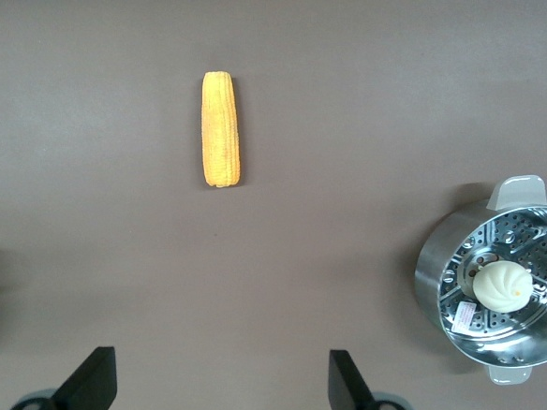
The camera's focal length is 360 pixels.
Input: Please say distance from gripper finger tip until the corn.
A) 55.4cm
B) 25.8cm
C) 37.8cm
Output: C
